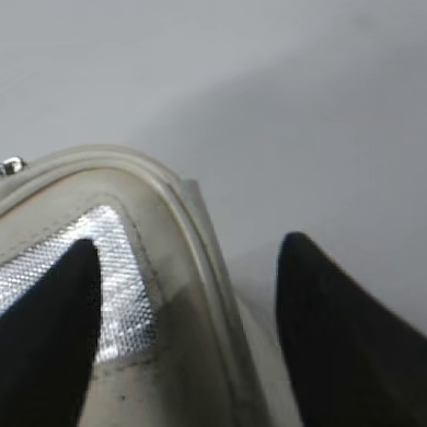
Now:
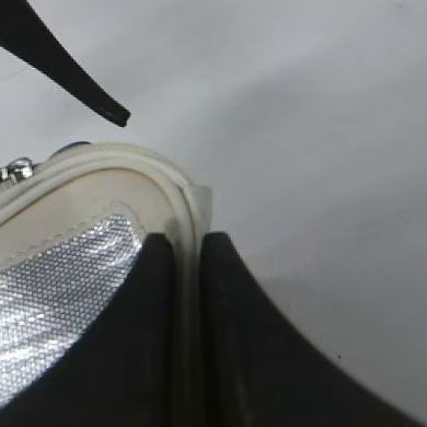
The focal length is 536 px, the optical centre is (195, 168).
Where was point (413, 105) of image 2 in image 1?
[392, 125]
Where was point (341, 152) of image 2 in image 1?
[324, 165]
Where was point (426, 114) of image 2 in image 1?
[403, 134]
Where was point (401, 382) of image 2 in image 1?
hidden
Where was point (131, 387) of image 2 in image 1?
on the gripper
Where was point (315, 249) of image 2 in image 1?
hidden
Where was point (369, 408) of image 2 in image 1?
on the gripper
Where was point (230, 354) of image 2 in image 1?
on the gripper
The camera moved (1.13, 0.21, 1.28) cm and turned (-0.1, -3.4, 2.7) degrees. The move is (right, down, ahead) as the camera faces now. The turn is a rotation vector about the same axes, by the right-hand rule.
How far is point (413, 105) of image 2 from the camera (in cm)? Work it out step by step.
In image 1: (392, 125)
Lens distortion: small
With the camera's turn undone = (392, 125) rotated by (0.1, 3.4, -2.7) degrees = (427, 113)
Parallax in x = 427 - 413 = 14 px
Pixels from centre = 427 - 195 = 232 px
Depth = (focal length · move right - pixels from centre · move ahead) / parallax = (536 · 1.13 - 232 · 1.28) / 14 = (605.68 - 296.96) / 14 = 308.72 / 14 = 22.1 cm
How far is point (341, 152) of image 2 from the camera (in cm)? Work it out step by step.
In image 1: (324, 165)
Lens distortion: small
With the camera's turn undone = (324, 165) rotated by (0.1, 3.4, -2.7) degrees = (358, 157)
Parallax in x = 358 - 341 = 17 px
Pixels from centre = 358 - 195 = 163 px
Depth = (focal length · move right - pixels from centre · move ahead) / parallax = (536 · 1.13 - 163 · 1.28) / 17 = (605.68 - 208.64) / 17 = 397.04 / 17 = 23.4 cm
